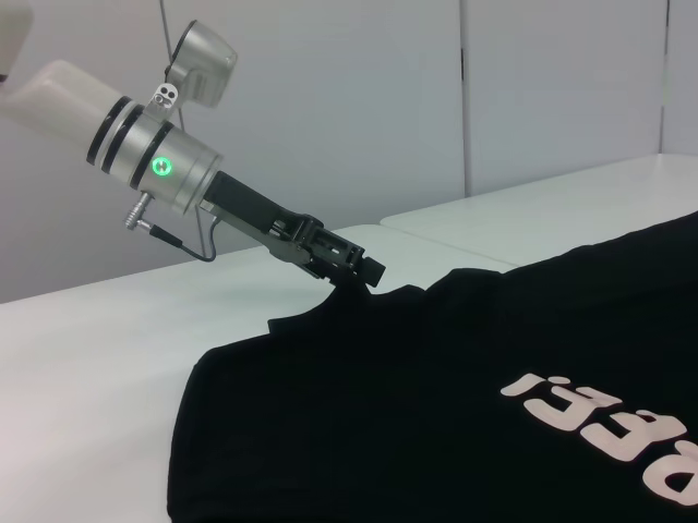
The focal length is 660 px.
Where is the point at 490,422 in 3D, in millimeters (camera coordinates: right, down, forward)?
(79, 94, 391)

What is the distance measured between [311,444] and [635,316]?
0.934ft

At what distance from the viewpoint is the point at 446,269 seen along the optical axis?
0.683m

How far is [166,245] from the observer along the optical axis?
864mm

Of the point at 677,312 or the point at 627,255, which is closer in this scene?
the point at 677,312

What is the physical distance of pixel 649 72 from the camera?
1105 mm

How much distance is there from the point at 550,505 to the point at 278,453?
5.94 inches

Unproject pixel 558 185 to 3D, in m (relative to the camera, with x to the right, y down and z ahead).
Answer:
(0.314, -0.120, 1.026)

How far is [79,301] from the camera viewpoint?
70.3 centimetres

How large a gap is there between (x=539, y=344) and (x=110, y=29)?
0.615 metres

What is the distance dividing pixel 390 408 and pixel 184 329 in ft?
0.831

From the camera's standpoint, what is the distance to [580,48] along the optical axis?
103.5 centimetres

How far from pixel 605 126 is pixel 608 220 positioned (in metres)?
0.362

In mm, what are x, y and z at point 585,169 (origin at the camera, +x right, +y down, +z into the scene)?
(384, -157, 1114)

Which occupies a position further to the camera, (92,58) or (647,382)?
(92,58)

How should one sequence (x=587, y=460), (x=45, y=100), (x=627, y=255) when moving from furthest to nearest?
1. (x=627, y=255)
2. (x=45, y=100)
3. (x=587, y=460)

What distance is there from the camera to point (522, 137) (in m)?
1.041

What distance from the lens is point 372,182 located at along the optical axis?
95.5 cm

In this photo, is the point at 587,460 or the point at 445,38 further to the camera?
the point at 445,38

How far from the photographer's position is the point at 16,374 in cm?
53.8

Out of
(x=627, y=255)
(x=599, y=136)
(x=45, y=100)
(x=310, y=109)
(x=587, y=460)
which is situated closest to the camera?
(x=587, y=460)

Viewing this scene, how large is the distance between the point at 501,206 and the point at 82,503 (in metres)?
0.699

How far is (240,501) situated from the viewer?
0.342 m
